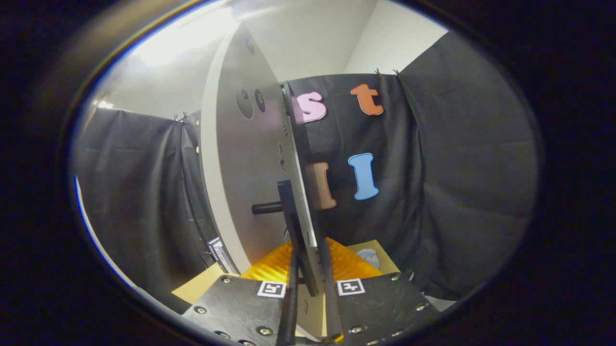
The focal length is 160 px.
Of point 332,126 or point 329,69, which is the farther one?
point 329,69

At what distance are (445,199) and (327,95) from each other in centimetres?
110.6

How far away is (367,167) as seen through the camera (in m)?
0.939

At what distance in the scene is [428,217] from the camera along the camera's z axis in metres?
0.883

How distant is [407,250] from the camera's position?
968 millimetres

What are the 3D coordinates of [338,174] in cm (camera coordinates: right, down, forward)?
(16.1, -3.6, 94.4)

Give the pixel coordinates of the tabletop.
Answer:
[202,286]

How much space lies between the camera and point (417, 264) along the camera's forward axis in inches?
37.12

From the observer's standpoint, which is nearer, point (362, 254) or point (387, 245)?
point (362, 254)

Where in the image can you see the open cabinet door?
(240, 182)

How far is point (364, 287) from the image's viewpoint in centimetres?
6.1

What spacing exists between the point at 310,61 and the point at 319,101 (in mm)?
1925

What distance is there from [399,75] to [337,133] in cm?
84.7

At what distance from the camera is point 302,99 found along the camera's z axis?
911 mm

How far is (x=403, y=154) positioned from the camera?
908 millimetres

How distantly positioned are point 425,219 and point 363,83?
1.233 m

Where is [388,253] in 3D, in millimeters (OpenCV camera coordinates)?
(585, 650, 977)

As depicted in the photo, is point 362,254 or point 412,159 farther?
point 412,159

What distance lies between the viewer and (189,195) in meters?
0.949
